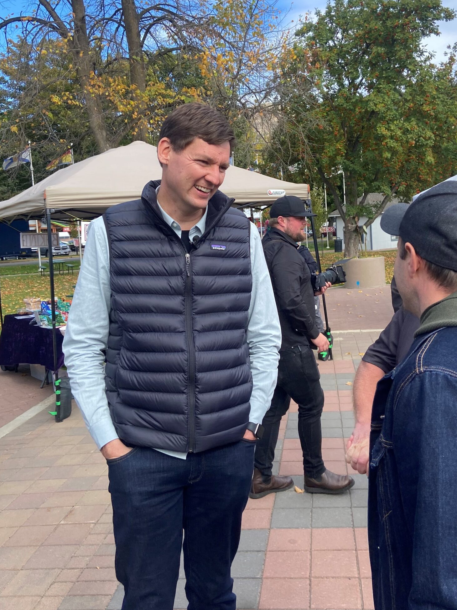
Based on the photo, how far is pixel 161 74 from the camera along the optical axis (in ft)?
55.3

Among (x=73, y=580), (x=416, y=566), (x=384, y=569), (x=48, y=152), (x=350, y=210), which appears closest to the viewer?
(x=416, y=566)

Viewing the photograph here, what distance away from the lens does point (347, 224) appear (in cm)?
2549

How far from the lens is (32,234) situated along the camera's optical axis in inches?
316

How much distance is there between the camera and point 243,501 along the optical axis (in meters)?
2.01

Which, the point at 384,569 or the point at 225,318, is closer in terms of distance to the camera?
the point at 384,569

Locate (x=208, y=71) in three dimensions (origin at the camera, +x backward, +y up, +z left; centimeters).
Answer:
(-1269, 512, 43)

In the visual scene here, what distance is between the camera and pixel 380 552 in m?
1.26

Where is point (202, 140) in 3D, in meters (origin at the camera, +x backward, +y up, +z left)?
(-1.87, 0.53, 0.08)

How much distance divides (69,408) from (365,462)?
4840mm

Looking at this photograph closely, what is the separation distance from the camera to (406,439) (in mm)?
1060

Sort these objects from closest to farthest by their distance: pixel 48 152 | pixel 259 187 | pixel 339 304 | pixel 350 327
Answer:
pixel 259 187 < pixel 350 327 < pixel 339 304 < pixel 48 152

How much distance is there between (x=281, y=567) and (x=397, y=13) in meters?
23.7

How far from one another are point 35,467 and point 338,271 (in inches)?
122

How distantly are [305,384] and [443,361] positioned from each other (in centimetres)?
270

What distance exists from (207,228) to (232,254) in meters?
0.13

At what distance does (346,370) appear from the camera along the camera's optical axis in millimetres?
7098

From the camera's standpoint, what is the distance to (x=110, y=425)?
1865 mm

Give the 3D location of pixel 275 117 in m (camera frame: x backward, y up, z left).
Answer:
(-14.69, 4.76, -1.20)

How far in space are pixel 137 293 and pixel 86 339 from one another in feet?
0.79

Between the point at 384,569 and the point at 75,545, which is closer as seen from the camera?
the point at 384,569

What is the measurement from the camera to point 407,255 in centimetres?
119

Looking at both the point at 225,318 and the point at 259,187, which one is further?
the point at 259,187
